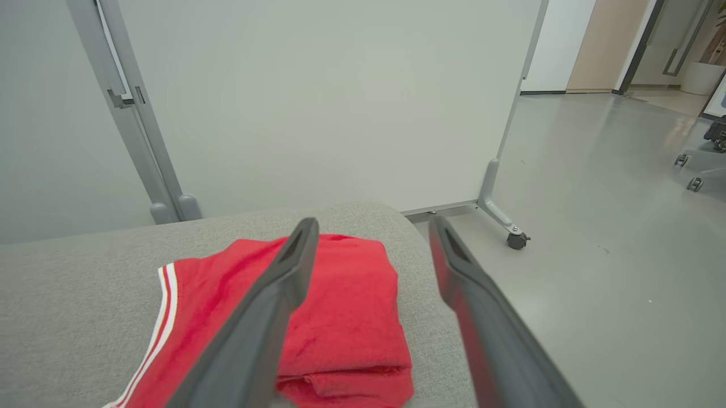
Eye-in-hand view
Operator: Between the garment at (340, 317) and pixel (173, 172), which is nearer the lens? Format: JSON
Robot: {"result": "garment at (340, 317)"}
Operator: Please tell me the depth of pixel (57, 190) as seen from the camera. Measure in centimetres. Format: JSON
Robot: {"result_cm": 57.9}
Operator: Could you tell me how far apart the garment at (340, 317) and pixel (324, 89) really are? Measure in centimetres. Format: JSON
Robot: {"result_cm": 57.3}
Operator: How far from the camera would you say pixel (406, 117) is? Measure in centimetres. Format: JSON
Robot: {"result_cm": 74.8}
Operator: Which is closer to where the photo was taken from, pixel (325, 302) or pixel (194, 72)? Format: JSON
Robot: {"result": "pixel (325, 302)"}
